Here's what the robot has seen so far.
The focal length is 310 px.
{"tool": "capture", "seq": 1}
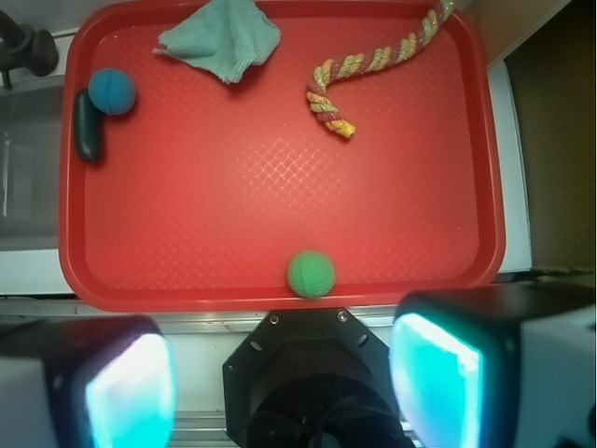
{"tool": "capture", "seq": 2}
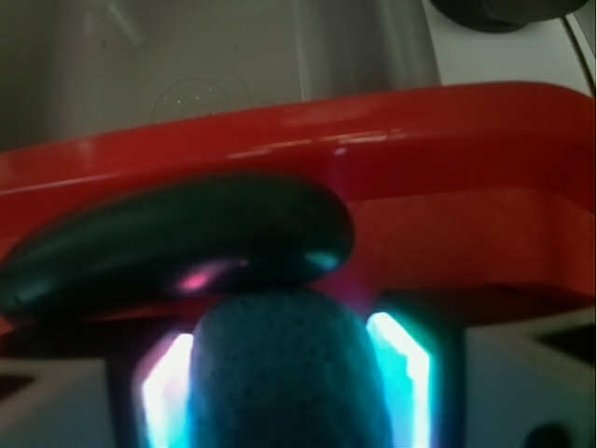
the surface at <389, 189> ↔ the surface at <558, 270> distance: 1.7 in.
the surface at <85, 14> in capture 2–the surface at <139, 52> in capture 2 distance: 1.7 in.
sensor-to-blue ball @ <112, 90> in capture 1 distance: 10.0 in.
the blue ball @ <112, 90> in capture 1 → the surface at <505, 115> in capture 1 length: 14.6 in.
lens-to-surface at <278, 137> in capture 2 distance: 2.3 in.
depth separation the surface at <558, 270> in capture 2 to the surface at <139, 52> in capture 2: 3.2 in.
